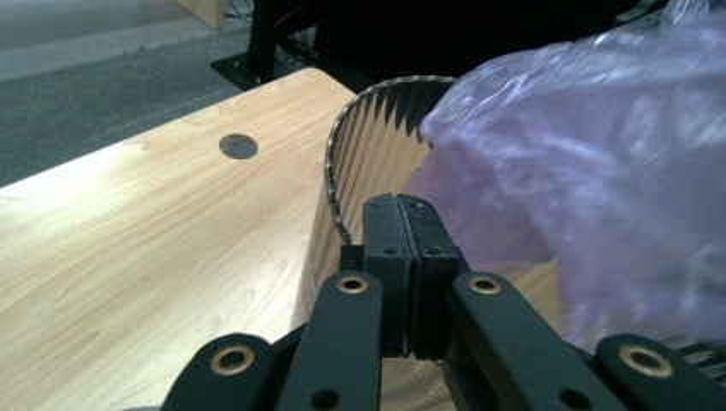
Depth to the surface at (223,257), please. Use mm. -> That's 388 millimeters.
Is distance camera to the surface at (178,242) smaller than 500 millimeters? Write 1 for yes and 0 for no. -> 1
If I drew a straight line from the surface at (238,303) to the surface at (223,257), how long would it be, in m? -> Around 0.05 meters, point to point.
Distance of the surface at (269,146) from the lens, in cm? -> 51 centimeters, roughly.
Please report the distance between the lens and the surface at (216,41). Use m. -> Its depth is about 1.79 meters.
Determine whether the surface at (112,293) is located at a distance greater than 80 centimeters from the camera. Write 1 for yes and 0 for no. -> 0
